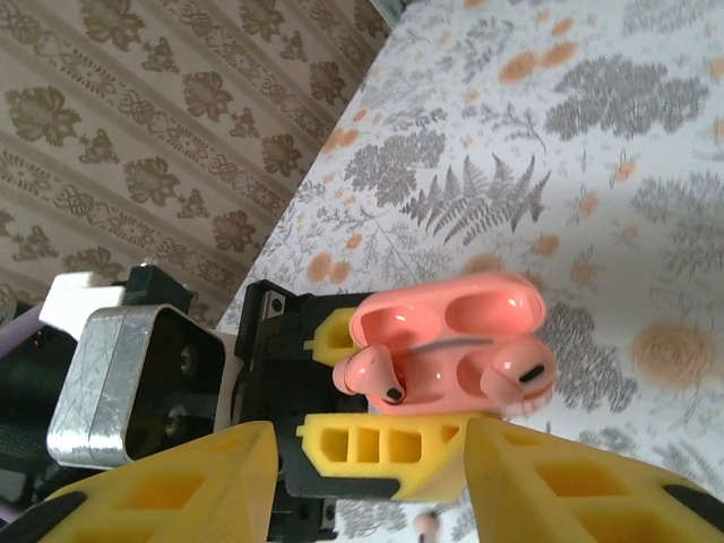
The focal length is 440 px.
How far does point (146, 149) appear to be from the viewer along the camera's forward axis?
0.58 meters

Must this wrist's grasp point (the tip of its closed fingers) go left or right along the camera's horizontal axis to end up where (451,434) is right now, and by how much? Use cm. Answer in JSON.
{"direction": "right", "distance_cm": 2.6}

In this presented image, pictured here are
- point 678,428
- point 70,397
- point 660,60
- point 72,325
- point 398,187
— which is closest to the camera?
point 70,397

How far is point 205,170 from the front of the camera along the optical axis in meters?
0.63

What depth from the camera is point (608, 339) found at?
286 millimetres

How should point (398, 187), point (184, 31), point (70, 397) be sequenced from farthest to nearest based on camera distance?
point (184, 31)
point (398, 187)
point (70, 397)

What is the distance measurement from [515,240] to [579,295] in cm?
7.5

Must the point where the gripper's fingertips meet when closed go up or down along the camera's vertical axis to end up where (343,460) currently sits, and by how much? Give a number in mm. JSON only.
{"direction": "down", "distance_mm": 26}

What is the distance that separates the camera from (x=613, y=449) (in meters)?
0.26

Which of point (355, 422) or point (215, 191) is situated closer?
point (355, 422)

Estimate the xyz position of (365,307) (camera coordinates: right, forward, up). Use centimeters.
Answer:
(0.0, 14.0, -1.1)

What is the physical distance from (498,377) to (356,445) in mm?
51

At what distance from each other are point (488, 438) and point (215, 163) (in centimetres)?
63.7

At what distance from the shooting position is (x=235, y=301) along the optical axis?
2.025ft

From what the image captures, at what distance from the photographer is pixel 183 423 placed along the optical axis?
0.13 meters

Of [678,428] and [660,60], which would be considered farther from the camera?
[660,60]

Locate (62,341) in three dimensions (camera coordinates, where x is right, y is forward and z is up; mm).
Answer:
(-123, 178, -28)

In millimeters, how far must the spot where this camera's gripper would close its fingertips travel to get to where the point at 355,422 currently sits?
54

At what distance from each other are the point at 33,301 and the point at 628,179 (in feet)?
2.15

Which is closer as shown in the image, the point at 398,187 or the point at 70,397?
the point at 70,397

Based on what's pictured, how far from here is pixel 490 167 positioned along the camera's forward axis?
1.379 ft

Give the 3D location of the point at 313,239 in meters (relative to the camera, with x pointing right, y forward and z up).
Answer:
(-0.065, 0.559, 0.040)

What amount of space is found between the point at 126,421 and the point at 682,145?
0.37 metres

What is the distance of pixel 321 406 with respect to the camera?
0.18 metres

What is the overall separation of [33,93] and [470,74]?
49.8 cm

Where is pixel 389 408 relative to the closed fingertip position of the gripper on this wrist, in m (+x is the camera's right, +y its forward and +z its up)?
(0.007, 0.049, -0.009)

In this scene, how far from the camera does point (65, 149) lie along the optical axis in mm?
525
